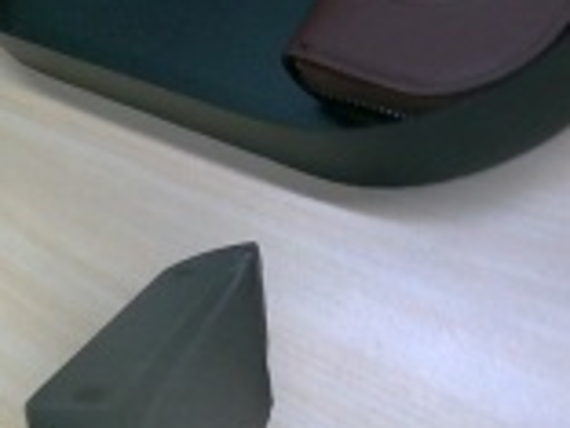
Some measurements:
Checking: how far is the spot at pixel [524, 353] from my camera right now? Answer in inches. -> 7.2 in, roughly.
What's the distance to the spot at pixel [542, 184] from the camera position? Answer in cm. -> It's roughly 20.2 cm from the lens.
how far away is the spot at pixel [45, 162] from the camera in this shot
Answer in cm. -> The spot at pixel [45, 162] sits about 30.5 cm away.
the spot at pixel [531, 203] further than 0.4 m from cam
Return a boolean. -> False
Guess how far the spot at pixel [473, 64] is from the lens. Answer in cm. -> Estimated at 19.8 cm.
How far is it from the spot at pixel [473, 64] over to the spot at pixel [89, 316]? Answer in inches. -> My estimate is 5.4 in.
